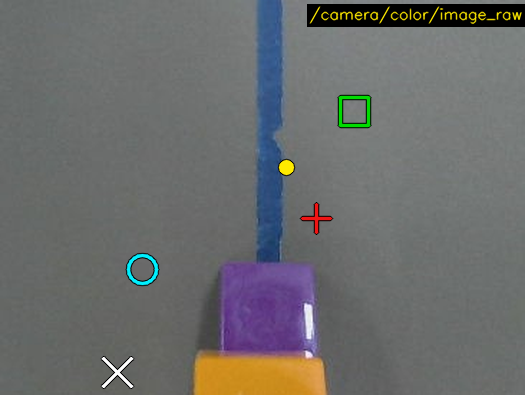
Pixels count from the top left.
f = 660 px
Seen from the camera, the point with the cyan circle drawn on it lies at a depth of 0.245m.
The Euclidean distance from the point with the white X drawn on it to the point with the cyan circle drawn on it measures 0.039m.
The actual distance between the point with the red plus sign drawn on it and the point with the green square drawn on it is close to 0.044m.
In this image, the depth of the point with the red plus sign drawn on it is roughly 0.250m.
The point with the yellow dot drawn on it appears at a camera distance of 0.251m.
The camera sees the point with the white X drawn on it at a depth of 0.241m.
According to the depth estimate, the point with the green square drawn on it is 0.254m from the camera.
